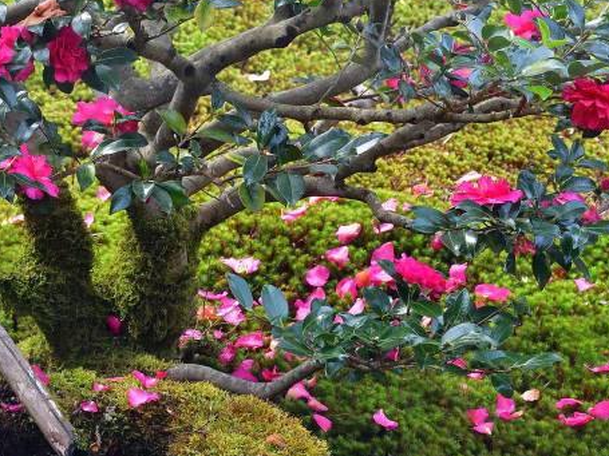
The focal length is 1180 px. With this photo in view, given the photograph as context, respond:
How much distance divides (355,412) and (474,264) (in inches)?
34.7

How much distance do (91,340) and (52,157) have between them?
89 centimetres

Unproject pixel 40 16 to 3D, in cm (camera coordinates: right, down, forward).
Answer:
(-56, -45, 258)

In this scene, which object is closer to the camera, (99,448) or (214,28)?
(99,448)

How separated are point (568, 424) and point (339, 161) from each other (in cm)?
155

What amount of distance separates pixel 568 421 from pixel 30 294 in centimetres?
167

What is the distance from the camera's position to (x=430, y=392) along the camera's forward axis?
3.78 m

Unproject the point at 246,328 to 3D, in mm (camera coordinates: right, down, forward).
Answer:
(-191, 336, 3977)

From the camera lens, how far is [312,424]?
11.8 ft

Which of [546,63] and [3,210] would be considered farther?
[3,210]

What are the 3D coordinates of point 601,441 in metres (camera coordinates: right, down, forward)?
(0.93, 0.67, 3.63)

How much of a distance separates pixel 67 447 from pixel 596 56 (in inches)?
59.7

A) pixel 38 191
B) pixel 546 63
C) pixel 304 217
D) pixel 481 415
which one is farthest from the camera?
pixel 304 217

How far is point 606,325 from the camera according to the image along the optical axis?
4047 millimetres

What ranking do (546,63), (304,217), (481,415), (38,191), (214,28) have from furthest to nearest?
(214,28), (304,217), (481,415), (38,191), (546,63)

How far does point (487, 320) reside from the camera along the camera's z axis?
9.41 feet

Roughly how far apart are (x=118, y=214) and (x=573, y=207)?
7.05 feet

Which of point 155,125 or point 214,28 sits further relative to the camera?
point 214,28

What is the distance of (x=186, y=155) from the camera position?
2.83m

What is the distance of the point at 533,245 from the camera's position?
2.81m

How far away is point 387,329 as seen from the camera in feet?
8.98

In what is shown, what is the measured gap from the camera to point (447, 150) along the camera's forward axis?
16.3 ft

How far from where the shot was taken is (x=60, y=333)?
11.4 ft
